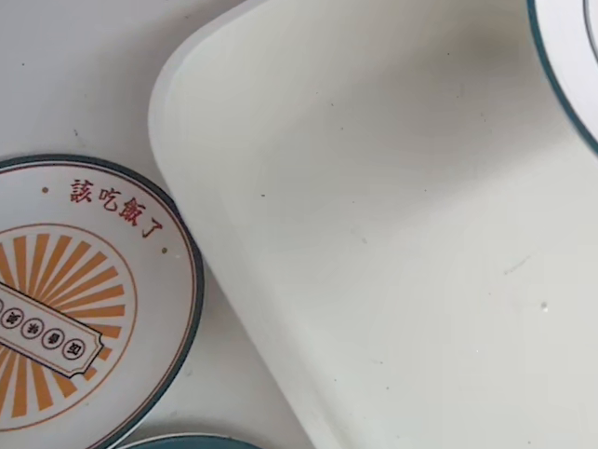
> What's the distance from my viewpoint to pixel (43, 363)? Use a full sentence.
The estimated depth of pixel (43, 363) from the camera is 0.402 metres.
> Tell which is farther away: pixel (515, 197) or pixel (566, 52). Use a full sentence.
Depth comparison of pixel (515, 197) and pixel (566, 52): the farther is pixel (515, 197).
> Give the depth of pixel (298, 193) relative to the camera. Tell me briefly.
The depth at pixel (298, 193) is 0.434 metres.
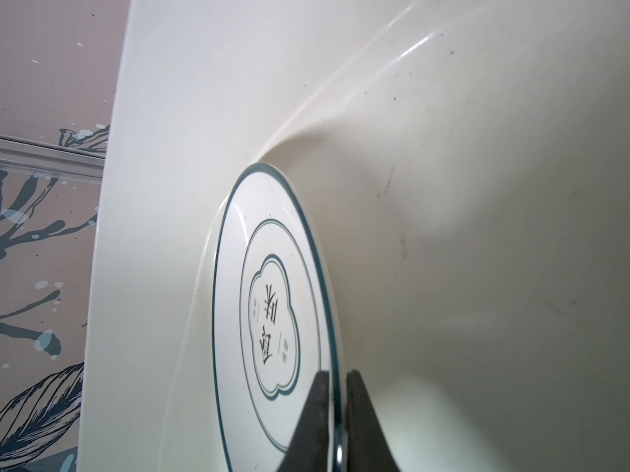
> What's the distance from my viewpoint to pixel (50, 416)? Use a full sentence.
The estimated depth of pixel (50, 416) from the camera is 0.476 metres.
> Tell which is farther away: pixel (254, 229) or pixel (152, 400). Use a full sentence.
Depth comparison of pixel (254, 229) and pixel (152, 400): the farther is pixel (152, 400).
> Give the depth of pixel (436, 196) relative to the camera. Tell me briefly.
The depth at pixel (436, 196) is 0.092 metres.
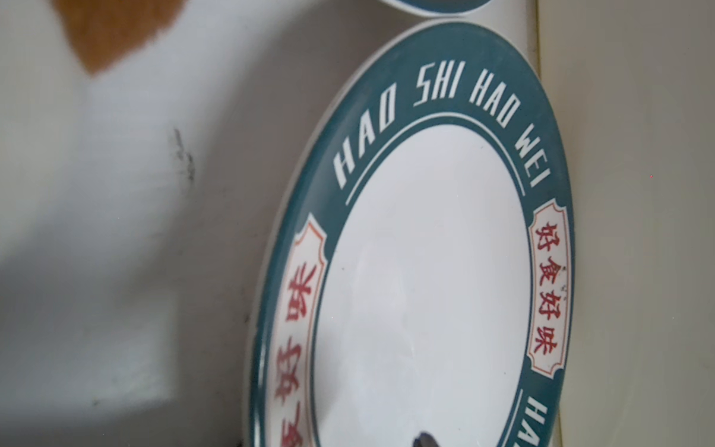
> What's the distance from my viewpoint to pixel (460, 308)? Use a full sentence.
The estimated depth of pixel (460, 308) from the camera is 0.145 metres.
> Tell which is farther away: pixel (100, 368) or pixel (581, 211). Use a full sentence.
Depth comparison of pixel (100, 368) and pixel (581, 211): the farther is pixel (581, 211).
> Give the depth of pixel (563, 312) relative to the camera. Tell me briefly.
The depth at pixel (563, 312) is 0.191 metres.
